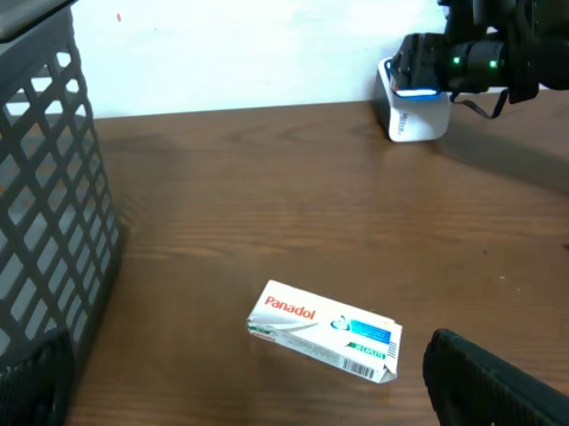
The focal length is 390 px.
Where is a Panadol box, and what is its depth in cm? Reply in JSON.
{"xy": [349, 337], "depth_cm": 32.7}
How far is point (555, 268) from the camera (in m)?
0.399
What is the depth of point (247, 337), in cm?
36.0
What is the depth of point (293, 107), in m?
0.681
